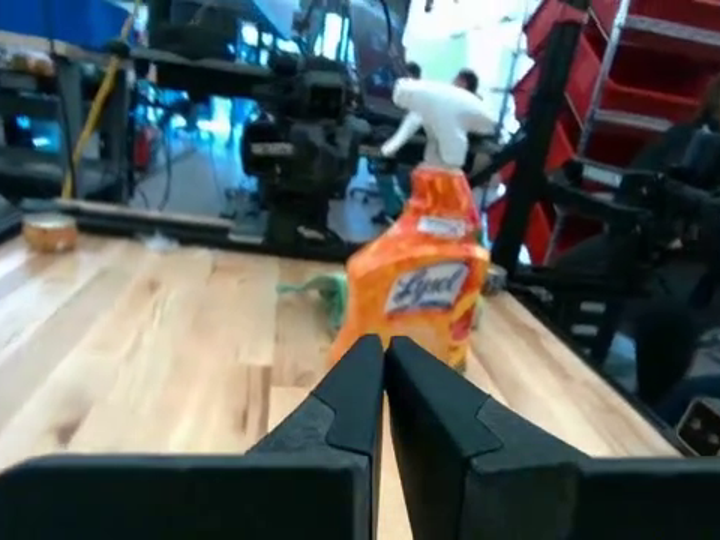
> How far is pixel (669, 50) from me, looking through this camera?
1.854 metres
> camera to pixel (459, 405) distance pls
0.072 metres
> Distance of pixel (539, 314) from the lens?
0.721 metres
